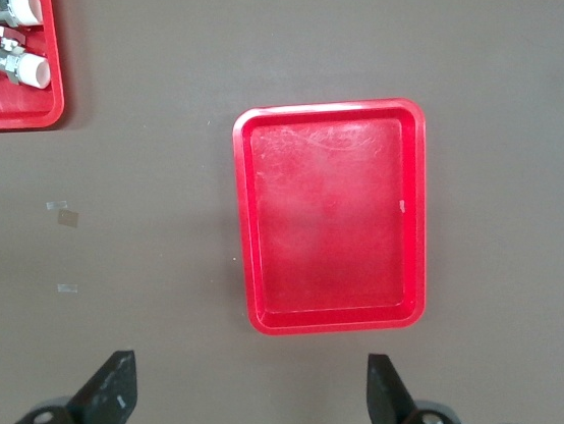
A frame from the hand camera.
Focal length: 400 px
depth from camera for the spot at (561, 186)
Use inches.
Approx. 22.8 inches.
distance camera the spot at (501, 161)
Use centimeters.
Approx. 57.4 centimeters.
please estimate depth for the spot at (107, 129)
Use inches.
Approx. 22.4 inches.
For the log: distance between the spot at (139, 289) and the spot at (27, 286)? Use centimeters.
Approx. 17.7 centimeters.
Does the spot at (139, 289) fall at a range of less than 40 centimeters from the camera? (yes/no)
No.
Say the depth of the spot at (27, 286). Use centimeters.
Approx. 61.1 centimeters.
